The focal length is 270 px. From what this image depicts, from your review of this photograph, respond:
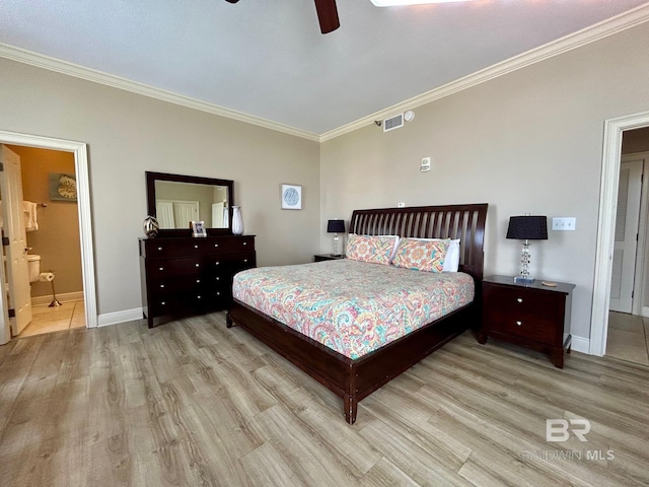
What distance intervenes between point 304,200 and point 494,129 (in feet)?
10.4

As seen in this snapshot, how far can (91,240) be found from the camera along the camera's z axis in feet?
10.3

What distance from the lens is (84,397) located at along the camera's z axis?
194cm

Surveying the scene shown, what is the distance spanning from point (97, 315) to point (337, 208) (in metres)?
3.85

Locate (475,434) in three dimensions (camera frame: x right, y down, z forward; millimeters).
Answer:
(898, 1140, 1582)

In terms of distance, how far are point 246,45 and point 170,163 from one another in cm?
191

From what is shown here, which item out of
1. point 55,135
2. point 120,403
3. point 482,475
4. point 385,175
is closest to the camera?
point 482,475

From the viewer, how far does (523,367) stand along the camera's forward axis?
2318 millimetres

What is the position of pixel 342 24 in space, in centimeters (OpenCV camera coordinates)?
(15, -191, 232)

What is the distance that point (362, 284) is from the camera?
2340 mm

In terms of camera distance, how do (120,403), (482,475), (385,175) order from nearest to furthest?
(482,475)
(120,403)
(385,175)

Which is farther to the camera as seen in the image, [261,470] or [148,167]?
[148,167]

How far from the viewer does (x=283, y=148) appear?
4.79 m

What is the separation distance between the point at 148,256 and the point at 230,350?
1536mm

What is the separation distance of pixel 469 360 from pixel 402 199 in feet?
7.68

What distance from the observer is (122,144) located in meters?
3.29

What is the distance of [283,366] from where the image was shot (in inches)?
92.7

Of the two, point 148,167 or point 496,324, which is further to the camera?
point 148,167

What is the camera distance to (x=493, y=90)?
9.99 ft

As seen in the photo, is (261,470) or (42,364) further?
(42,364)

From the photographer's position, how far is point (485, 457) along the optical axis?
1.43 metres

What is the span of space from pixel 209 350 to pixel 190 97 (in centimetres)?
332

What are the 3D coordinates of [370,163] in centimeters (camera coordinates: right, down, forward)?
(77, -133, 443)
